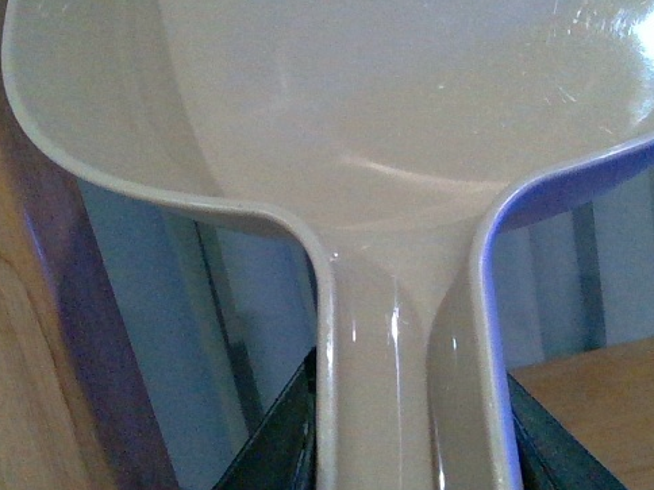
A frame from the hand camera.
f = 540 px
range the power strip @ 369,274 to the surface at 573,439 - Not visible.
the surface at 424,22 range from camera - 0.179 m.
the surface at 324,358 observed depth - 0.079 m.
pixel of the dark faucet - No dark faucet in view.
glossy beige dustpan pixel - 392,96
